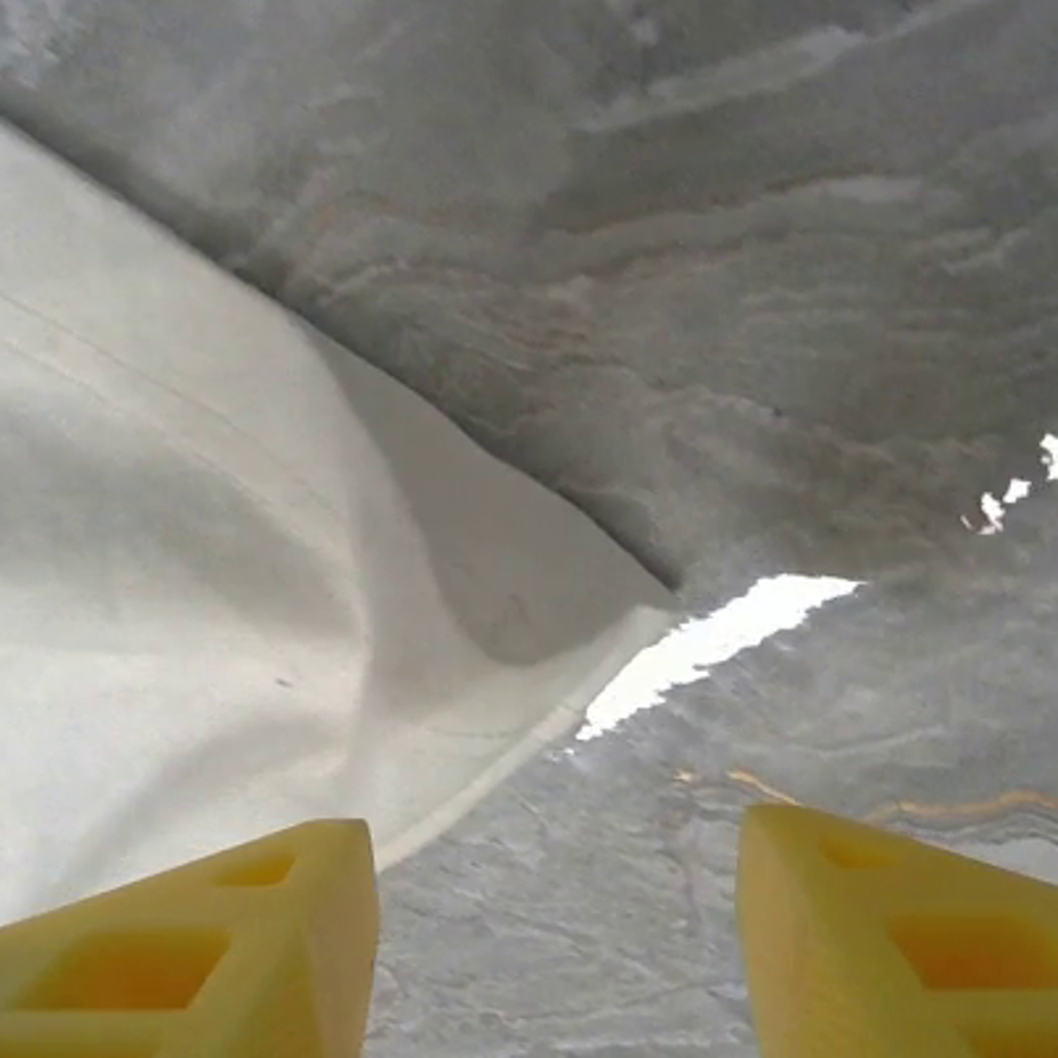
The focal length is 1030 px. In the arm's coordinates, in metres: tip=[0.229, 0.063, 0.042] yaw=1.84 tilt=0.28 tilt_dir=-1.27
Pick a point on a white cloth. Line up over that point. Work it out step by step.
White cloth: at (101, 582)
Going straight down, the gripper lands at: (627, 658)
Gap right in the image ≈ -0.069 m
Gap up in the image ≈ 0.002 m
Image right, in the arm's axes = (cos(yaw), sin(yaw)) = (cos(1.84), sin(1.84)) = (-0.266, 0.964)
Image up, in the arm's axes = (-sin(yaw), cos(yaw)) = (-0.964, -0.266)
Move = gap right · image right + gap up · image up = -0.069 · (-0.266, 0.964) + 0.002 · (-0.964, -0.266) = (0.016, -0.067) m
Goal = tip + move = (0.229, 0.063) + (0.016, -0.067) = (0.245, -0.004) m
Length of the move = √(0.016² + (-0.067)²) = 0.069 m
Lined up already (within 0.02 m)? 0.069 ≥ 0.02, so no
